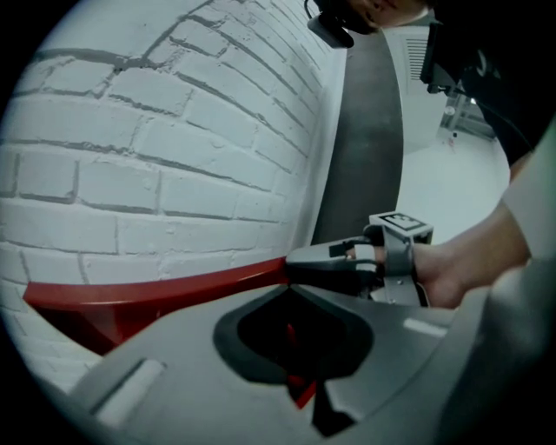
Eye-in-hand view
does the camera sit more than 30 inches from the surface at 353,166 Nope
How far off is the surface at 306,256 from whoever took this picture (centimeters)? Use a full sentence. The surface at 306,256 appears at a camera distance of 14.3 centimeters.
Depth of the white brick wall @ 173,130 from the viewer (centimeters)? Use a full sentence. From the lens, the white brick wall @ 173,130 is about 12.3 centimeters away.
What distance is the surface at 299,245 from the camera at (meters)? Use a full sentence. In this image, the depth of the surface at 299,245 is roughly 0.380 meters.
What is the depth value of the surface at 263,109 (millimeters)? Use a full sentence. The surface at 263,109 lies at roughly 205 millimeters from the camera.
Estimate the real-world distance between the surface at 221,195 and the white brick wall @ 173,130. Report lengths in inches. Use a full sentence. Measured in 3D, the distance from the surface at 221,195 to the white brick wall @ 173,130 is 4.7 inches.
